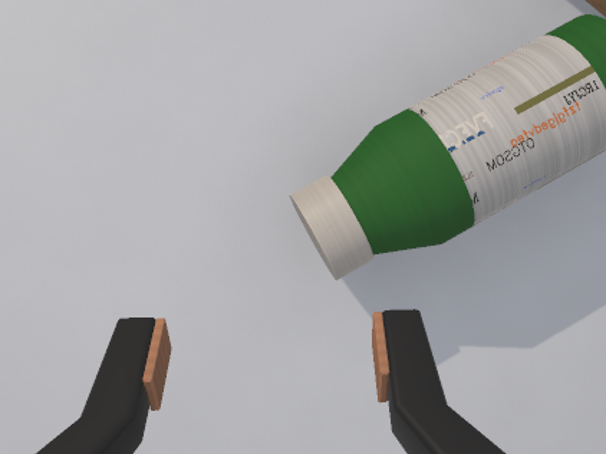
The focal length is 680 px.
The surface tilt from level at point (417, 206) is 24°.
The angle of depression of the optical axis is 84°.
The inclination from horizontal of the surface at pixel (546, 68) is 36°.
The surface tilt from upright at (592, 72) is 77°.
